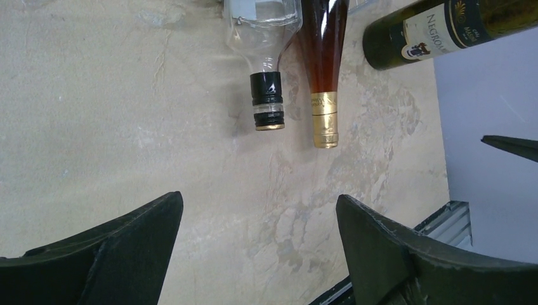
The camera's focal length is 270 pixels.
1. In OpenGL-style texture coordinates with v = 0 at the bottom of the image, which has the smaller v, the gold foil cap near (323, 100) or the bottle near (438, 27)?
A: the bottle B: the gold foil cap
B
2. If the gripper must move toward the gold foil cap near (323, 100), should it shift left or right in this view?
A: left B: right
B
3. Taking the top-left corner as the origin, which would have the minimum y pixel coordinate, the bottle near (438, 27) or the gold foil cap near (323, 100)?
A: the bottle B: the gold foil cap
A
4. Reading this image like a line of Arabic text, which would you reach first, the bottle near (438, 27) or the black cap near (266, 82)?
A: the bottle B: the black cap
A
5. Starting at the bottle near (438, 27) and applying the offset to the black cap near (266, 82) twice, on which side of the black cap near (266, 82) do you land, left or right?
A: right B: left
B
